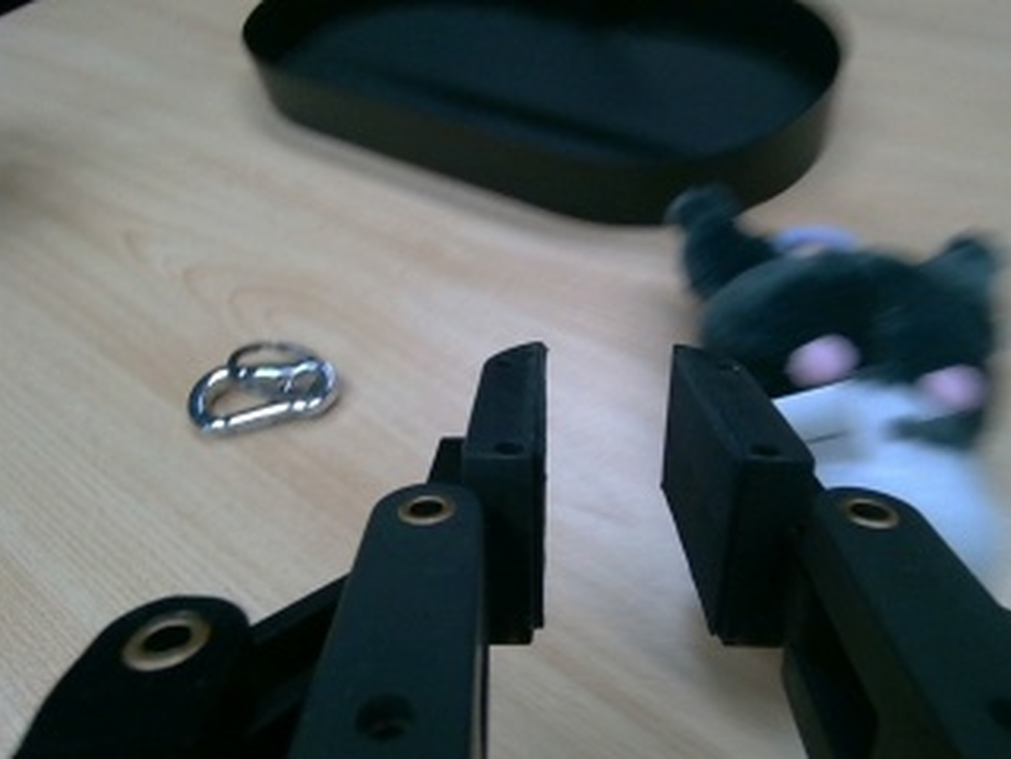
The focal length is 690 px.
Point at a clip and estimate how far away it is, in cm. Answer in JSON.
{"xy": [263, 390], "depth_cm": 21.9}
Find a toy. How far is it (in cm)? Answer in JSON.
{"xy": [860, 339], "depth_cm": 15.2}
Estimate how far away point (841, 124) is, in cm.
28.5
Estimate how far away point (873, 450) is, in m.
0.127
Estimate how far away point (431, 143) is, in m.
0.279
